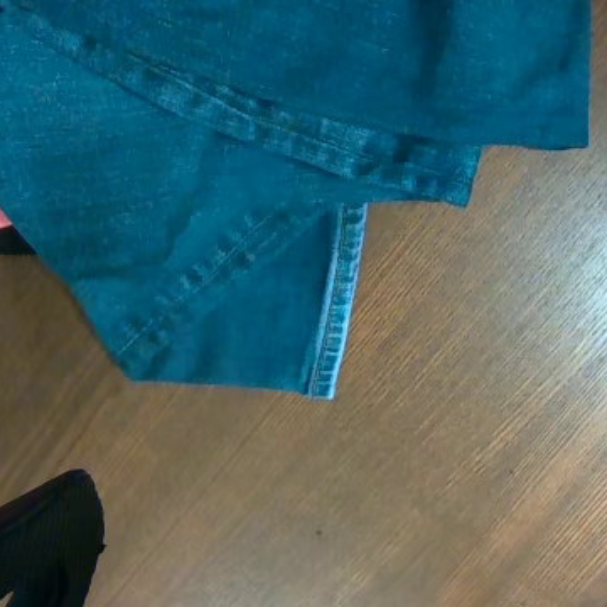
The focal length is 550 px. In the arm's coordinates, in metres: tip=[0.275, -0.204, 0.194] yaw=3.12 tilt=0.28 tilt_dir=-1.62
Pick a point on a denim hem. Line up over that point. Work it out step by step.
Denim hem: pixel (349, 238)
Where the gripper would land: (359, 311)
Gap right in the picture ≈ -0.005 m
Gap up in the picture ≈ 0.039 m
Picture right, in the arm's axes = (cos(yaw), sin(yaw)) = (cos(3.12), sin(3.12)) = (-1.000, 0.022)
Picture up, in the arm's axes = (-sin(yaw), cos(yaw)) = (-0.022, -1.000)
Move = gap right × picture right + gap up × picture up = -0.005 × (-1.000, 0.022) + 0.039 × (-0.022, -1.000) = (0.004, -0.039) m
Target = tip + move = (0.275, -0.204) + (0.004, -0.039) = (0.279, -0.243) m
Distance to move = √(0.004² + (-0.039)²) = 0.039 m
Lined up to begin with (within 0.02 m)? 0.039 ≥ 0.02, so no
